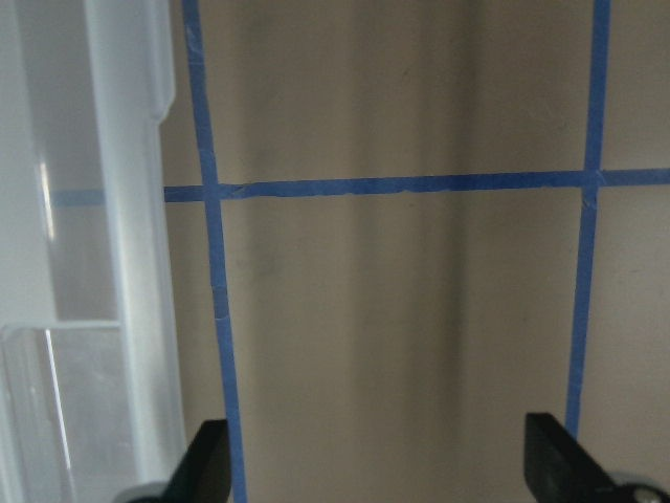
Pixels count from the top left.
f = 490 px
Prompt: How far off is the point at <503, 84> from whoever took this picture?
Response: 11.4 inches.

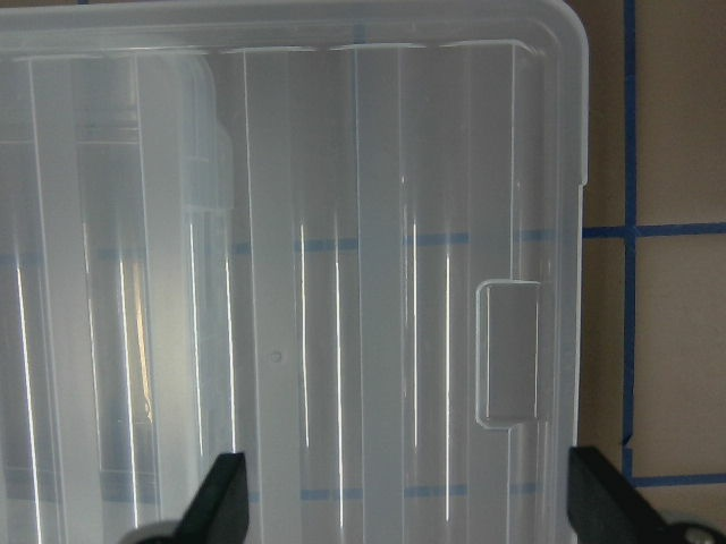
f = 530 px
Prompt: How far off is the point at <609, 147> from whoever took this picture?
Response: 18.4 inches.

